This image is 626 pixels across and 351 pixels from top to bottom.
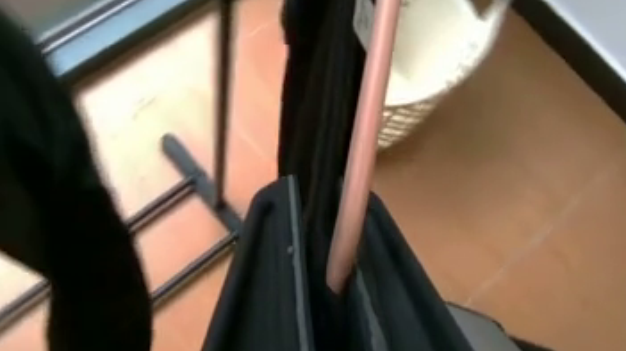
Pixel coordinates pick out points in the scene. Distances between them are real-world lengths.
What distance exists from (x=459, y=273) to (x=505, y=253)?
13.1 centimetres

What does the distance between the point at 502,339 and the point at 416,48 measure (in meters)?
0.724

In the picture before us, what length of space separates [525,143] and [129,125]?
100.4 cm

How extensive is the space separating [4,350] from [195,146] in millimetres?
616

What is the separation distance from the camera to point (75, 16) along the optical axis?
1.350 metres

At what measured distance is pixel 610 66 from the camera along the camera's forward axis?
1.604 meters

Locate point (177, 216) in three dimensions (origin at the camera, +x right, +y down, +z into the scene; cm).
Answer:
(-31.4, 9.6, 131.2)

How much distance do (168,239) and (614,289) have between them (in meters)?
1.074

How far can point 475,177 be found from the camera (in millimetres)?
1482

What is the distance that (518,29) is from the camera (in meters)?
1.688

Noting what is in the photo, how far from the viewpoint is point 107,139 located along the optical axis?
1.353 m

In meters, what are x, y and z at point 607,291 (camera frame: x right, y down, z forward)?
(0.708, 0.283, 1.419)

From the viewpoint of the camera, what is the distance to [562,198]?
4.915 feet

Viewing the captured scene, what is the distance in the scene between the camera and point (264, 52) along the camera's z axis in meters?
1.504

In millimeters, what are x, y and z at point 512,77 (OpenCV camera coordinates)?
(534, -260, 1620)

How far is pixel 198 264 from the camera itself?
127.5cm

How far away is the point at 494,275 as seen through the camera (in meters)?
1.389

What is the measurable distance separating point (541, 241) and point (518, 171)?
0.611 feet
